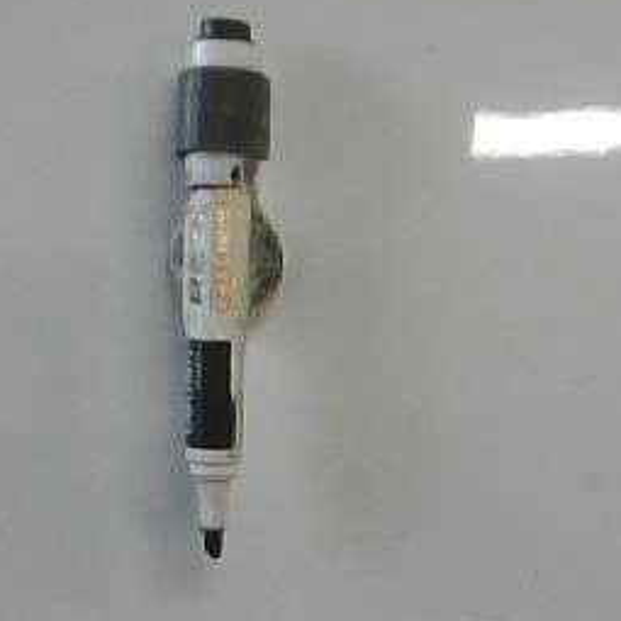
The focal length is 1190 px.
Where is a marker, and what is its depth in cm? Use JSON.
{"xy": [217, 303], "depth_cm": 30.5}
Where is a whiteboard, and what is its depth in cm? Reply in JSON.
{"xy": [585, 451], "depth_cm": 33.2}
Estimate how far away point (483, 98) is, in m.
0.32
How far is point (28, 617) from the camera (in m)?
0.35
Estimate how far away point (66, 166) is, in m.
0.33
